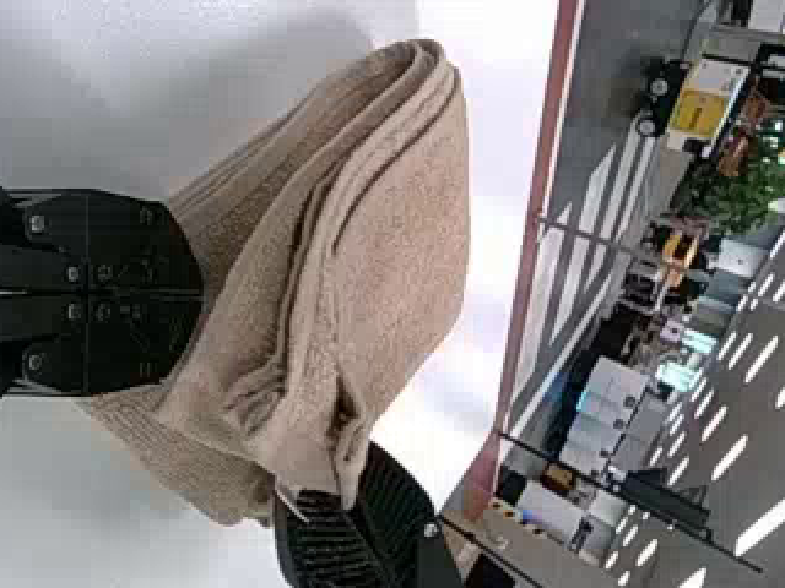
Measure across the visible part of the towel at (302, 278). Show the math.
True size ≈ 24.9 cm
Endpoints: (181, 494), (436, 42)
Apparent size = √((436 - 181)² + (494 - 42)²) = 519 px
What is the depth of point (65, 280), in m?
0.157
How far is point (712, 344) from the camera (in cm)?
732.8
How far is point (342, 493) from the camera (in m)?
0.236
